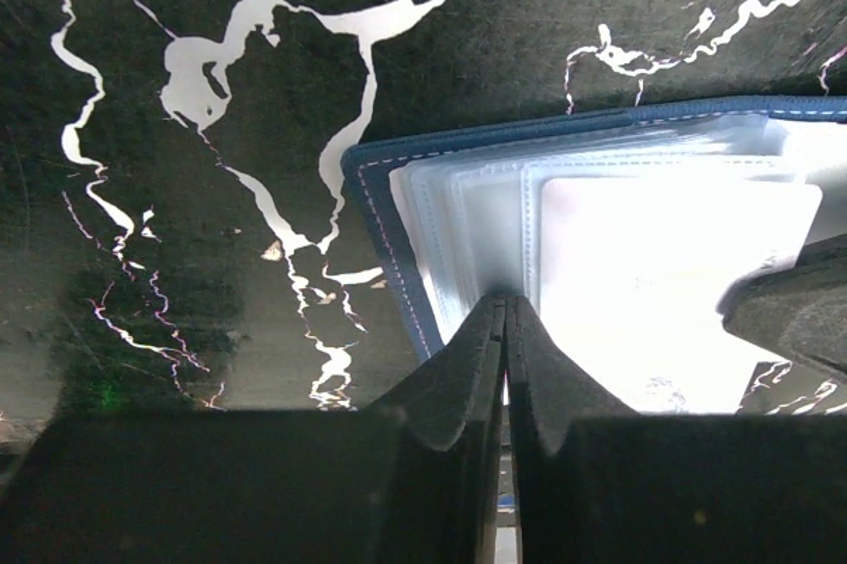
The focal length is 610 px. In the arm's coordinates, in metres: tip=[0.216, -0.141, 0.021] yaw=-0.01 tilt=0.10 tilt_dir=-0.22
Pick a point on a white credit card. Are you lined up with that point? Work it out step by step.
White credit card: at (653, 241)
Spot straight below the gripper: (498, 262)
Offset right in the picture ≈ 0.033 m
Offset up in the picture ≈ 0.024 m
Picture right, in the arm's axes = (cos(yaw), sin(yaw)) = (cos(-0.01), sin(-0.01)) = (1.000, -0.010)
Picture up, in the arm's axes = (-sin(yaw), cos(yaw)) = (0.010, 1.000)
Move = offset right × picture right + offset up × picture up = 0.033 × (1.000, -0.010) + 0.024 × (0.010, 1.000) = (0.033, 0.024) m
Goal = tip + move = (0.216, -0.141) + (0.033, 0.024) = (0.249, -0.117) m
Length of the move = √(0.033² + 0.024²) = 0.041 m
Lined up (within 0.02 m)? 0.041 ≥ 0.02, so no
